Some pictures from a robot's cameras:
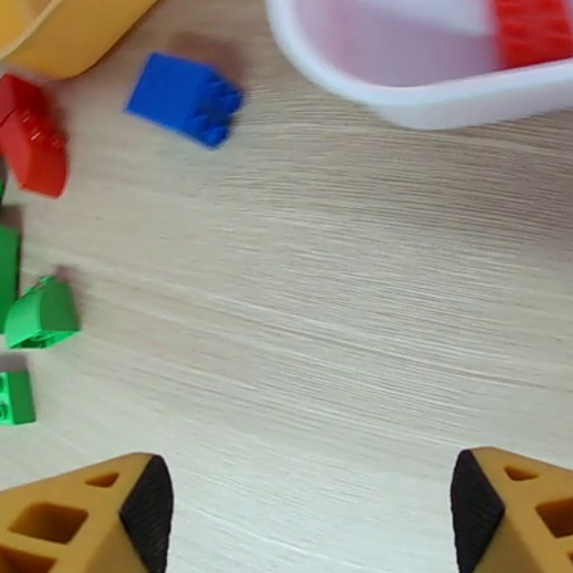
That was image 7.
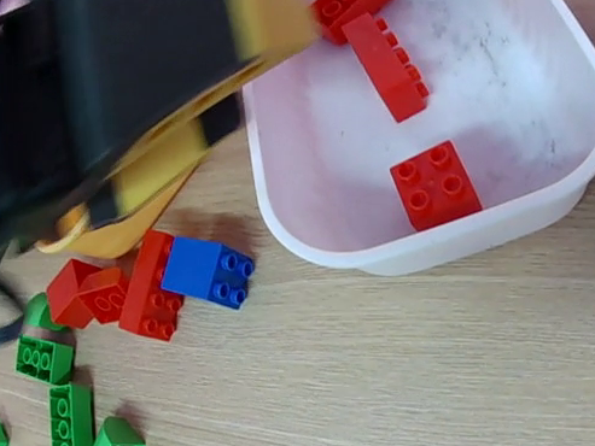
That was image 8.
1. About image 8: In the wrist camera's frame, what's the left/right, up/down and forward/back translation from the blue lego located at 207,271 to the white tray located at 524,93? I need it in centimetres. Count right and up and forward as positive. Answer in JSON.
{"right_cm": 17.2, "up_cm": 9.8, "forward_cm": -1.5}
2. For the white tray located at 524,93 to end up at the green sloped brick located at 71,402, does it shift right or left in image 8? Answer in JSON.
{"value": "left"}
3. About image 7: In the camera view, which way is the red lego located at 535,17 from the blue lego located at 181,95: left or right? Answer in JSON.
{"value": "right"}
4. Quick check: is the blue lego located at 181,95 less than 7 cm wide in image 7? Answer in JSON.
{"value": true}
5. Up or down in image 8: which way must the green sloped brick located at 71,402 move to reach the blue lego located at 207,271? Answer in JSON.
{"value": "up"}
